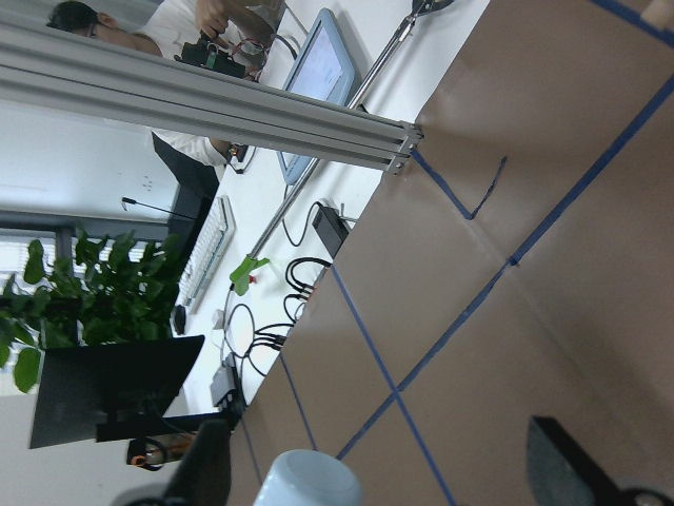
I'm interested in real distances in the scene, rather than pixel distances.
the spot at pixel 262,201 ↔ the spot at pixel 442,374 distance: 725 mm.
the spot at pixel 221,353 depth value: 1356 mm.
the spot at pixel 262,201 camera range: 1182 mm.
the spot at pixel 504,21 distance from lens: 532 mm.
